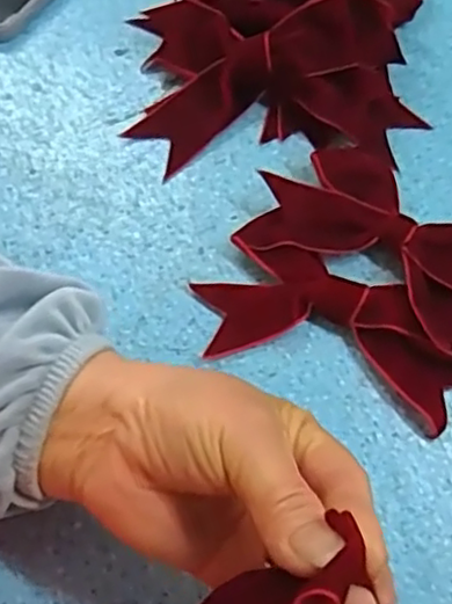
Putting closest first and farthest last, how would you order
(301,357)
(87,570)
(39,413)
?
(39,413) < (87,570) < (301,357)

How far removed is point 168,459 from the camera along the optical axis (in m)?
0.253

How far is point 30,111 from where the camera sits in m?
0.426

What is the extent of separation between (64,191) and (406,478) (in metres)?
0.231

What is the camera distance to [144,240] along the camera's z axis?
1.282 feet

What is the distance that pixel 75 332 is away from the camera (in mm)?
283

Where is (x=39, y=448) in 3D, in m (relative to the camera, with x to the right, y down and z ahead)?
(-0.066, 0.052, 0.269)

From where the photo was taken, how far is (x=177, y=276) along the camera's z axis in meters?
0.382

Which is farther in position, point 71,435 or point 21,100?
point 21,100

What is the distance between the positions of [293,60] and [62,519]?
261 mm

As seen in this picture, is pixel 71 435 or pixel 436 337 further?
pixel 436 337

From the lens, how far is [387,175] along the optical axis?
398mm

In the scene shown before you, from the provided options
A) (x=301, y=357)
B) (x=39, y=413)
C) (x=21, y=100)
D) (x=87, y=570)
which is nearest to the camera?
(x=39, y=413)

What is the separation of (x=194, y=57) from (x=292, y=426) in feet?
0.803

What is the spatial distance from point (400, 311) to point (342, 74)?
138 mm

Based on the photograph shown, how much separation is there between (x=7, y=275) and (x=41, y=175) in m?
0.142

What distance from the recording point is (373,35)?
15.51 inches

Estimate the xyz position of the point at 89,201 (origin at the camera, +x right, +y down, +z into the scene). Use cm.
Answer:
(-7.2, -5.4, 40.2)

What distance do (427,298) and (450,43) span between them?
0.186 meters

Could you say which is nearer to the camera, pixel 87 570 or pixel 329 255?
pixel 87 570

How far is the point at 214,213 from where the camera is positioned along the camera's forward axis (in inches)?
15.63

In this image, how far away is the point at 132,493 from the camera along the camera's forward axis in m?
0.264

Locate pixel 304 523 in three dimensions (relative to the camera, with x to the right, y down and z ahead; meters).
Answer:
(0.025, 0.069, 0.230)
